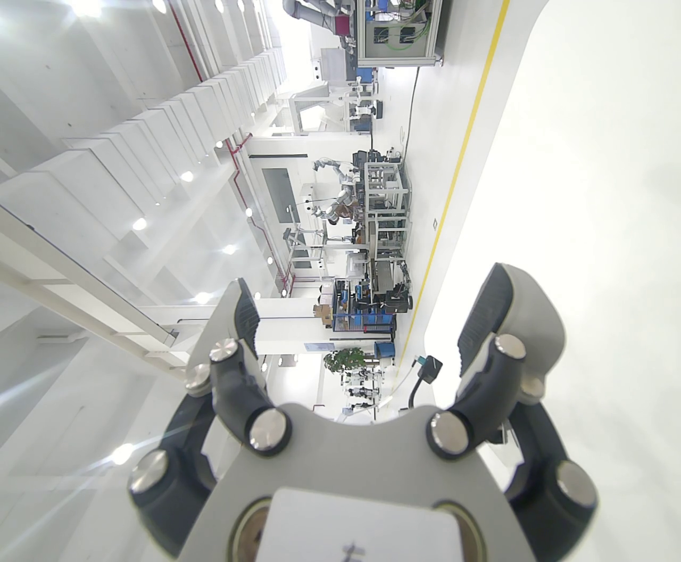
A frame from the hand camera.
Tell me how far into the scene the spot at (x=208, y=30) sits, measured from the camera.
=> 4564 mm
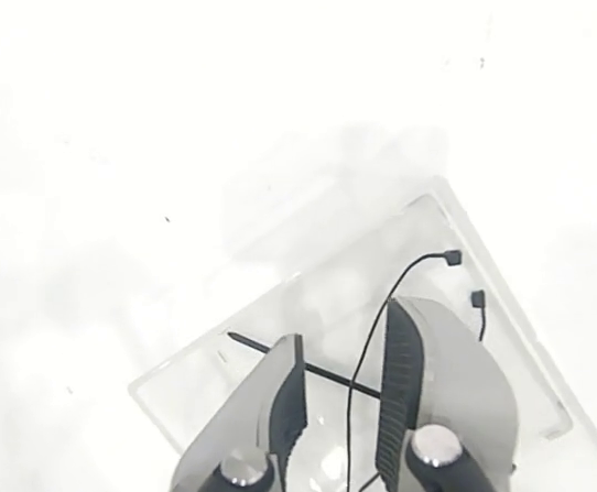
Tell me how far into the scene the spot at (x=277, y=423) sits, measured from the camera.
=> 97 mm
